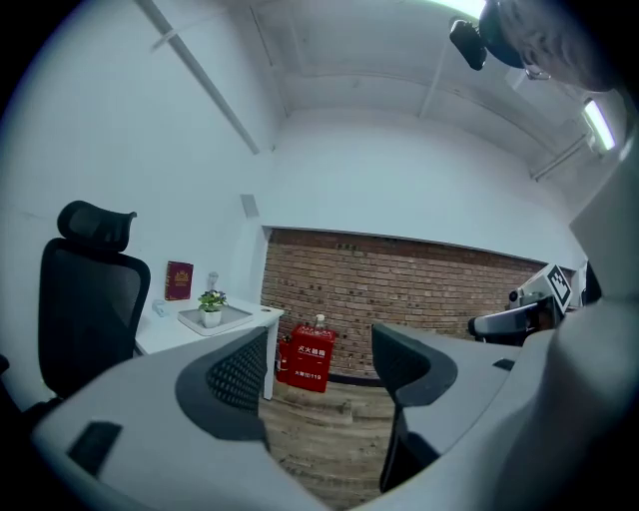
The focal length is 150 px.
Question: Depth to the spot at pixel (235, 140), please.
(1) 19.2 inches (2) 9.9 inches (3) 37.0 inches
Answer: (3)

Question: camera to the spot at pixel (300, 385) distance pls
(1) 10.6 inches (2) 26.0 inches (3) 40.7 inches (4) 16.6 inches
Answer: (3)

Question: If you measured straight from the spot at pixel (235, 140) to the spot at pixel (233, 141) with a ruler, what would you get?
(1) 0.2 inches (2) 0.4 inches (3) 1.0 inches (4) 0.6 inches
Answer: (3)

Question: Based on this photo, what's the distance between the spot at pixel (383, 156) and the spot at pixel (300, 385)?
(1) 176.8 inches (2) 87.4 inches (3) 43.2 inches
Answer: (2)

